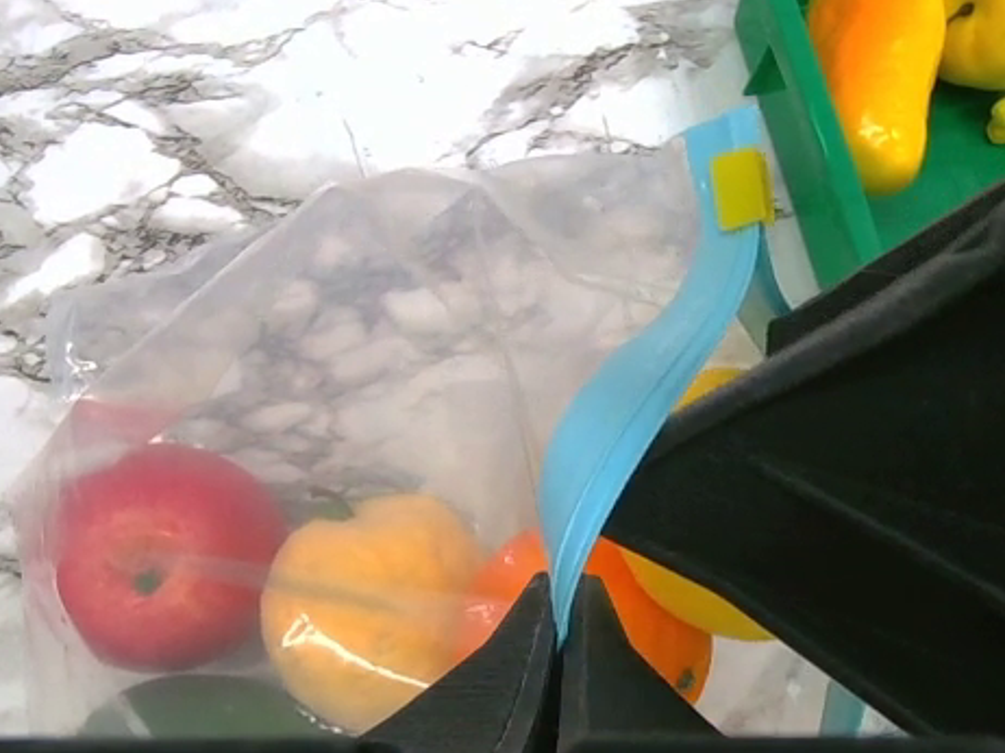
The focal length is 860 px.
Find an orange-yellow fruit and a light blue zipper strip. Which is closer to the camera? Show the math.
Orange-yellow fruit: at (373, 595), depth ~ 25.4 cm
Light blue zipper strip: at (644, 388), depth ~ 13.8 cm
Depths: 13.8 < 25.4
Closer: light blue zipper strip
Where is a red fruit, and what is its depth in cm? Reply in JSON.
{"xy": [133, 551], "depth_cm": 25.6}
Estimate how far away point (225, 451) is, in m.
0.322
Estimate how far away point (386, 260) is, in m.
0.352
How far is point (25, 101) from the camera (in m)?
0.345
